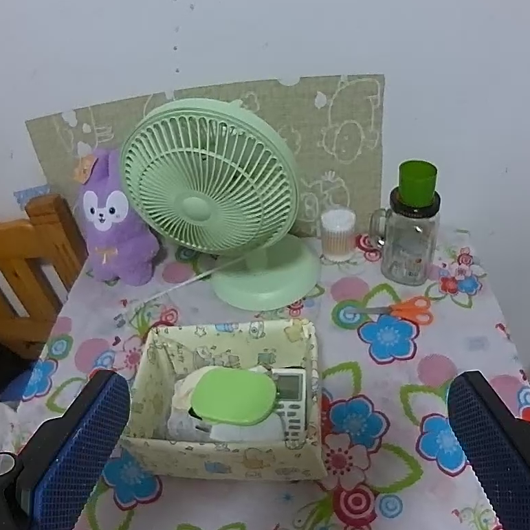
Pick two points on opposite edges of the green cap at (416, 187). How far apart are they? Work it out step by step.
Actual span: about 6.4 cm
Opposite edges: (415, 207), (419, 160)
Span in pixels = sqrt((419 - 415)^2 + (207 - 160)^2) = 47 px
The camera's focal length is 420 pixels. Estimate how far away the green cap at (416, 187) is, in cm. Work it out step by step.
Depth = focal length * actual span / span in pixels = 420 * 6.4 / 47 = 57.2 cm
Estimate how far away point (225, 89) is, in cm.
58.9
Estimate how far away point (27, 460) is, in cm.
7.3
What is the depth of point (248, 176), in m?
0.43
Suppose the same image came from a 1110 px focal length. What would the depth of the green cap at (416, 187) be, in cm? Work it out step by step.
Depth = focal length * actual span / span in pixels = 1110 * 6.4 / 47 = 151.1 cm
